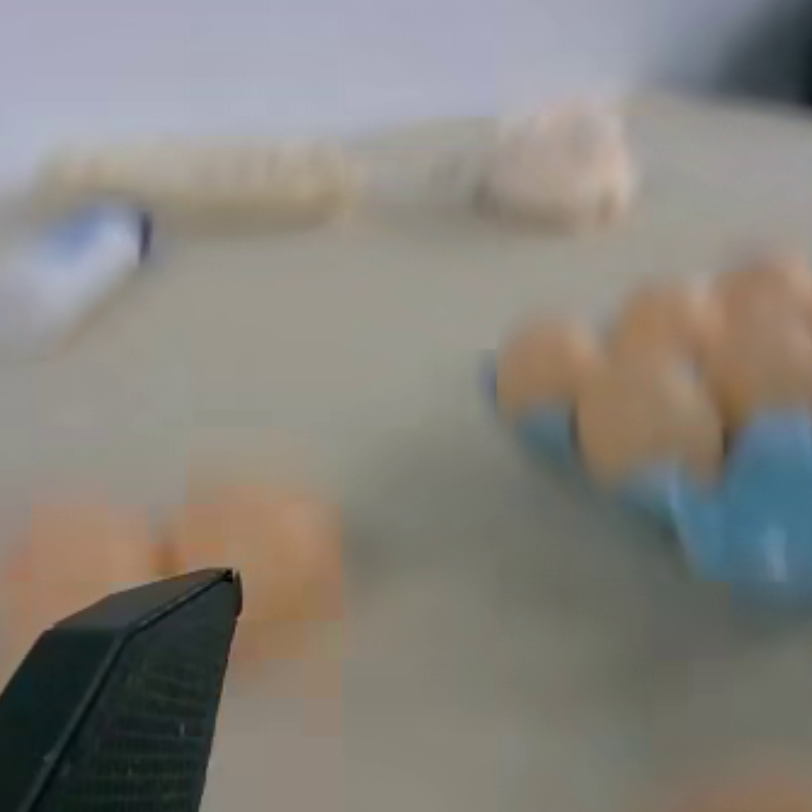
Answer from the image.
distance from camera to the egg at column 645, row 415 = 10.0 inches
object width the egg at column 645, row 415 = 1.5 inches
